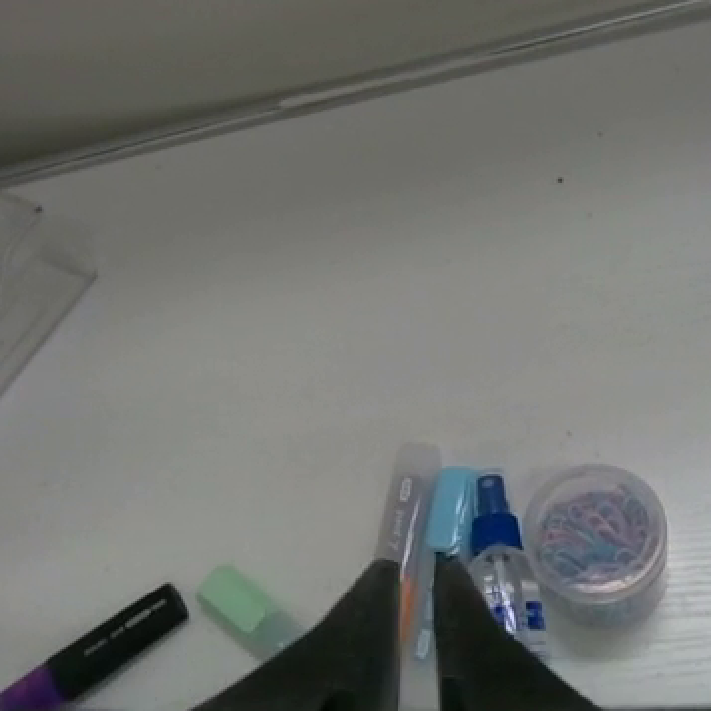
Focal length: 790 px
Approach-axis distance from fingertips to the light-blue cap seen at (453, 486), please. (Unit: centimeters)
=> 16 cm
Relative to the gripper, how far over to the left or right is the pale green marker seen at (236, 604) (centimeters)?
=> 10 cm left
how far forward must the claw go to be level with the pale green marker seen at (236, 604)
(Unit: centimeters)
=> 12 cm
